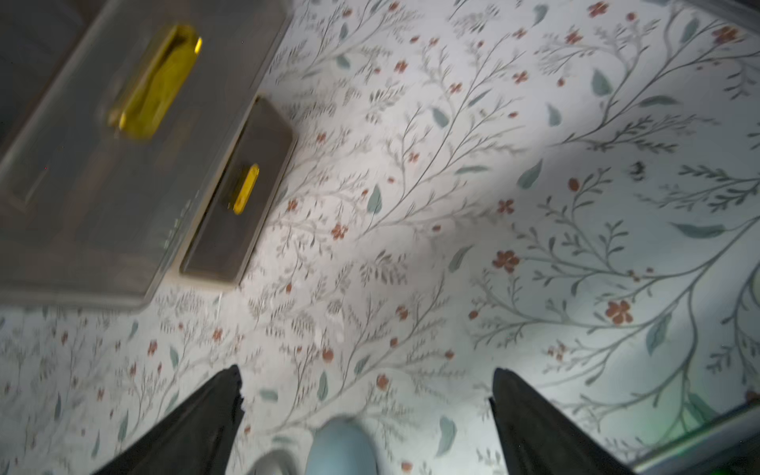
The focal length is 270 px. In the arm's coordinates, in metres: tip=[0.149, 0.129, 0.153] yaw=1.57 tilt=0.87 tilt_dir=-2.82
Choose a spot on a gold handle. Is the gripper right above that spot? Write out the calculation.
Gold handle: pixel (246, 182)
Where the gripper would land: (432, 358)
Gap right in the image ≈ -0.170 m
Gap up in the image ≈ 0.157 m
Image right, in the arm's axes = (cos(yaw), sin(yaw)) = (cos(1.57), sin(1.57)) = (0.001, 1.000)
Image up, in the arm's axes = (-sin(yaw), cos(yaw)) = (-1.000, 0.001)
Move = gap right · image right + gap up · image up = -0.170 · (0.001, 1.000) + 0.157 · (-1.000, 0.001) = (-0.157, -0.170) m
New position = tip + move = (0.149, 0.129) + (-0.157, -0.170) = (-0.008, -0.041) m
Length of the move = √((-0.157)² + (-0.170)²) = 0.231 m
Lined up (within 0.02 m)? 0.231 ≥ 0.02, so no
